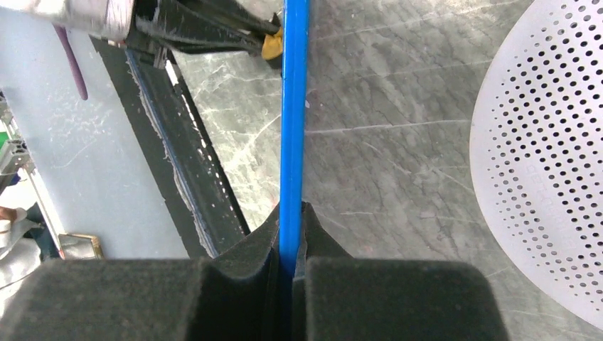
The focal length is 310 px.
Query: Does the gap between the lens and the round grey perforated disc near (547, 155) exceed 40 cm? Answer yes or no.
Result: no
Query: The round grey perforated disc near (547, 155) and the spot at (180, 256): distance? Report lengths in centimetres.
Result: 42.7 cm
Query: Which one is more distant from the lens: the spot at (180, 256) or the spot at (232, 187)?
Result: the spot at (180, 256)
